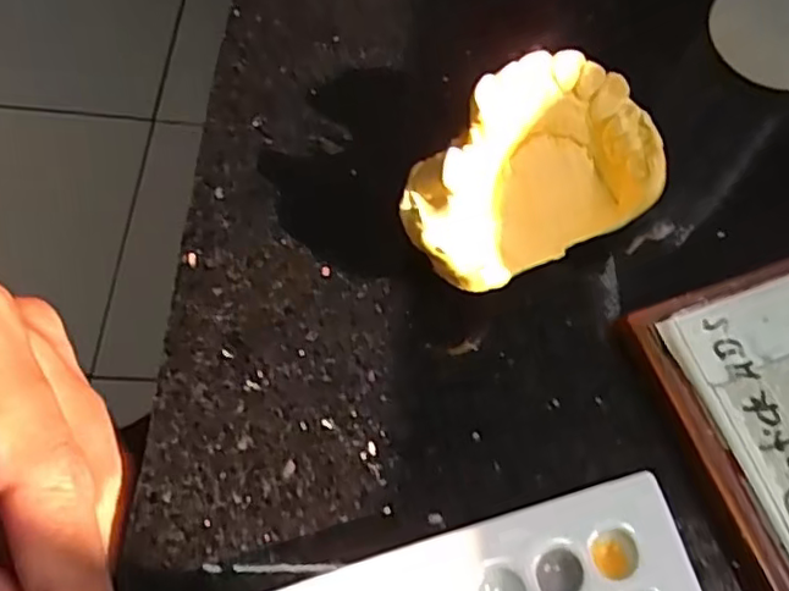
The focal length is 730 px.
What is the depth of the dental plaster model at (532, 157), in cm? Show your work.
Endpoints: (404, 232), (645, 111)
Actual span ≈ 7.1 cm
Span in pixels = √((645 - 404)² + (232 - 111)²) = 270 px
Depth = focal length × actual span / span in pixels = 730 × 7.1 / 270 = 19.2 cm
